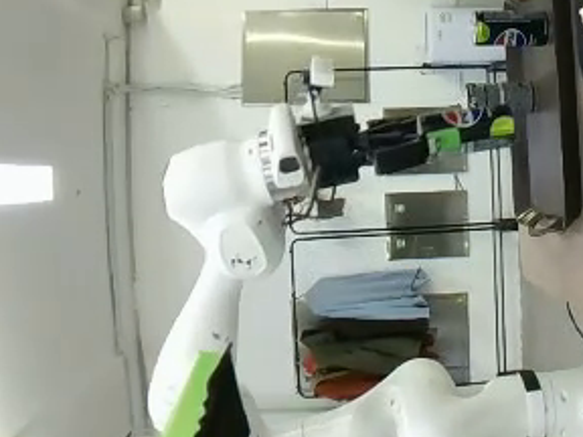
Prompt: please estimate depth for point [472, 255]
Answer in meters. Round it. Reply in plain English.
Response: Along the camera's viewing axis, point [472, 255] is 4.5 metres out.

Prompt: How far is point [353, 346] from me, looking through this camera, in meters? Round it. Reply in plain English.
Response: The distance from the camera to point [353, 346] comes out to 4.6 metres.

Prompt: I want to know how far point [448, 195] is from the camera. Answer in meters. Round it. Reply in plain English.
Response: The distance from the camera to point [448, 195] is 4.4 metres.

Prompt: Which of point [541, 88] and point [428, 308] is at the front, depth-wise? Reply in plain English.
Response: Of point [541, 88] and point [428, 308], the shallower in depth is point [541, 88].

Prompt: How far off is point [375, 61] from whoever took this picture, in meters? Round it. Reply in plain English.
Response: From where the picture was taken, point [375, 61] is about 4.4 metres away.

